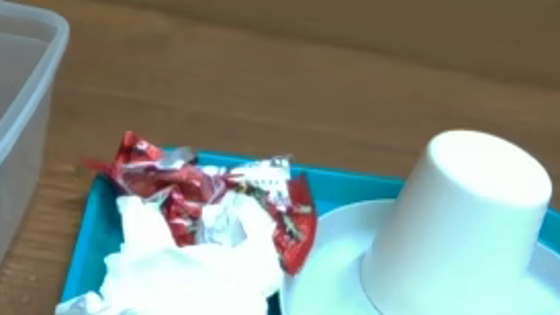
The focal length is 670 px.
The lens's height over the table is 0.244 m.
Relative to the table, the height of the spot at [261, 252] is 0.052 m.
